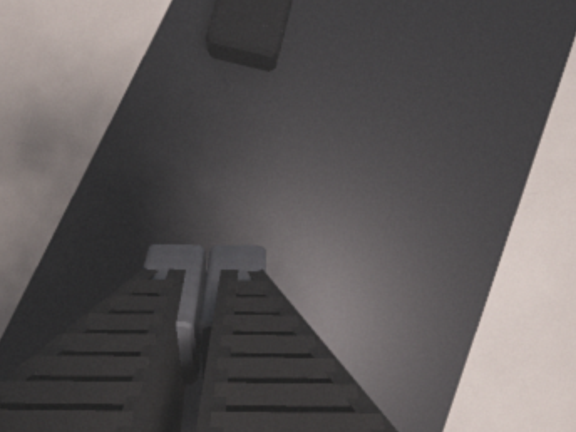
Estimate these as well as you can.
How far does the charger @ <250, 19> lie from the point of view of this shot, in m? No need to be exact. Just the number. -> 0.28
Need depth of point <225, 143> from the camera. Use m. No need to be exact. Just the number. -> 0.30
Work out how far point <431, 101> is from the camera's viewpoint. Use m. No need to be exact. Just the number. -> 0.31
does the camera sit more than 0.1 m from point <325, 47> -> yes
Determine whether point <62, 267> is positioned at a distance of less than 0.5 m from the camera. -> yes
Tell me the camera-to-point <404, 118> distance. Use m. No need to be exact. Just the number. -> 0.31
